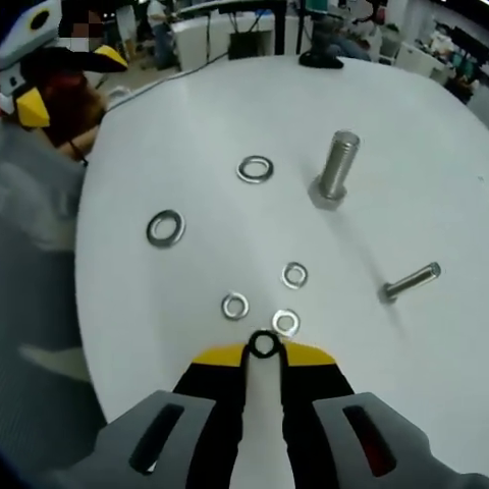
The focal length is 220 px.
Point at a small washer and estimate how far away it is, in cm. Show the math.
Pixel: (253, 178)
Opposite edges: (237, 169), (273, 169)
Size in the image = 273 - 237 = 36 px
Real size ≈ 3.4 cm
Depth = focal length * real size / size in the image = 220 * 3.4 / 36 = 20.8 cm
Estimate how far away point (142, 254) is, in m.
0.164
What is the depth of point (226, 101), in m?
0.257
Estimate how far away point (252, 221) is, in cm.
17.3
